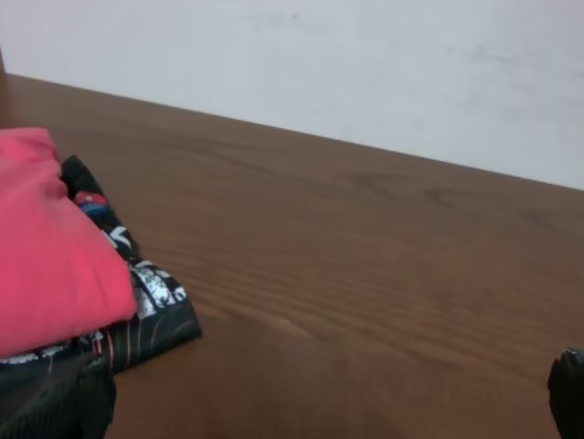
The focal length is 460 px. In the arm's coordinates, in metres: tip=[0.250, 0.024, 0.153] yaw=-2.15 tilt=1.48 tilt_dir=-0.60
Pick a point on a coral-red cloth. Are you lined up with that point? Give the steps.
Coral-red cloth: at (3, 275)
Going straight down, the gripper lands: below the picture
Error right in the picture ≈ -0.153 m
Error up in the picture ≈ 0.120 m
Picture right, in the arm's axes = (cos(yaw), sin(yaw)) = (cos(-2.15), sin(-2.15)) = (-0.547, -0.837)
Picture up, in the arm's axes = (-sin(yaw), cos(yaw)) = (0.837, -0.547)
Move = error right · picture right + error up · picture up = -0.153 · (-0.547, -0.837) + 0.120 · (0.837, -0.547) = (0.184, 0.062) m
Goal = tip + move = (0.250, 0.024) + (0.184, 0.062) = (0.434, 0.086) m
Length of the move = √(0.184² + 0.062²) = 0.194 m
Lined up (within 0.02 m)? 0.194 ≥ 0.02, so no
